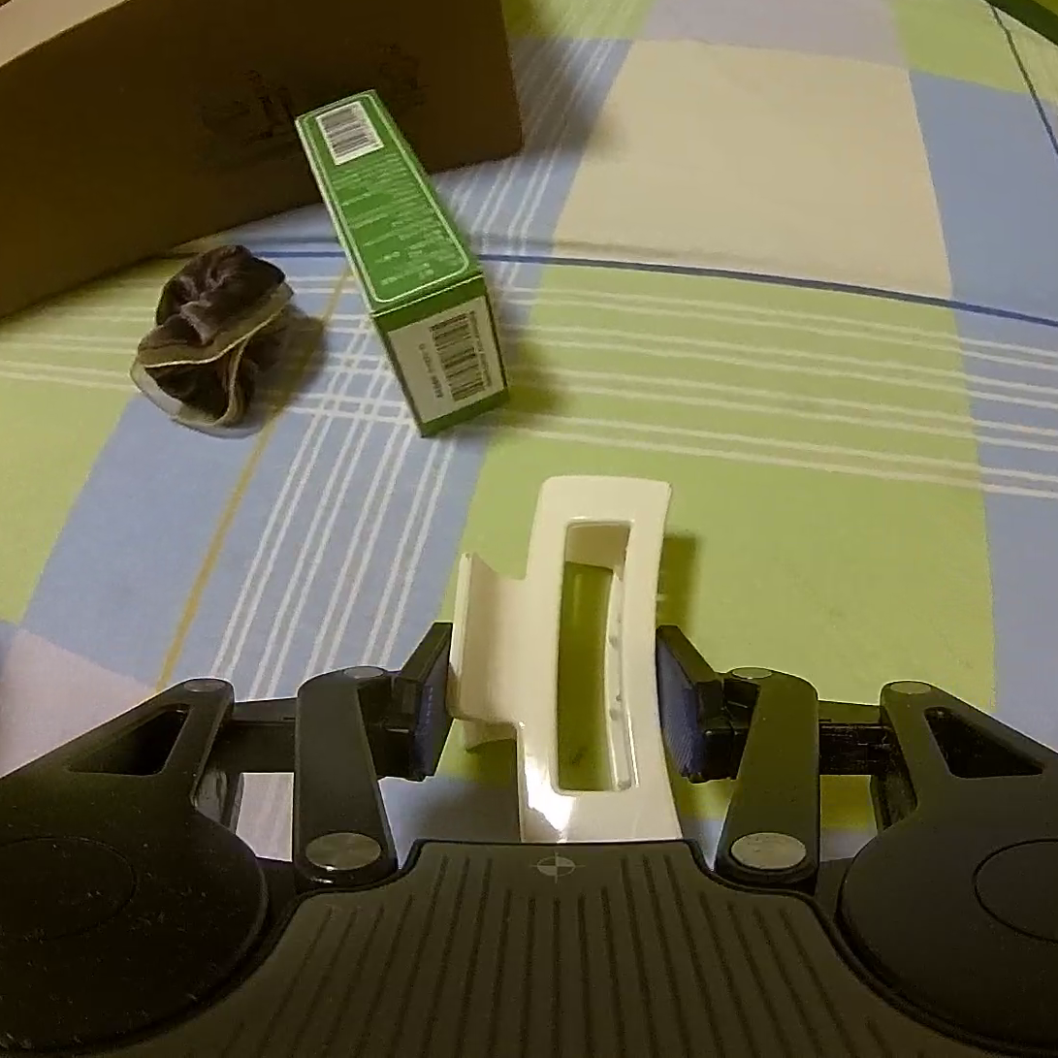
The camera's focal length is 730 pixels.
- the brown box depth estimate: 0.218 m.
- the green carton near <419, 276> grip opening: 0.030 m.
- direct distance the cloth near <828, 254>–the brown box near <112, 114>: 0.277 m.
